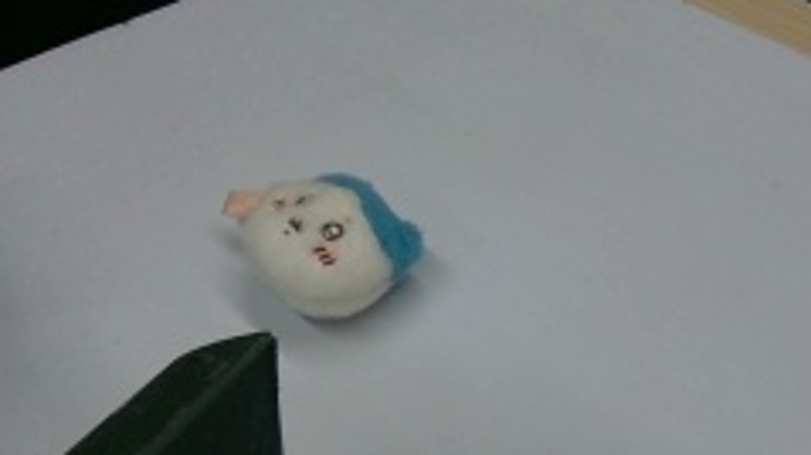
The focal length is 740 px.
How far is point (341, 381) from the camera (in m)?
0.258
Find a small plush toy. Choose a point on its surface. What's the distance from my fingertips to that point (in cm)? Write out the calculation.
Where the fingertips would meet: at (562, 368), depth ≈ 11.2 cm
Small plush toy: at (334, 249), depth ≈ 25.4 cm
Ahead = object depth − fingertip depth = 25.4 − 11.2 = 14.2 cm
Right of the fingertips ≈ -6.7 cm
Down from the fingertips ≈ -3.2 cm
Straight-line distance = √(ahead² + right² + down²) = √(14.2² + (-6.7)² + (-3.2)²) = 16.0 cm
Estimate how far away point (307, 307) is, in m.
0.256
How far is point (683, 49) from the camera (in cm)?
40.1
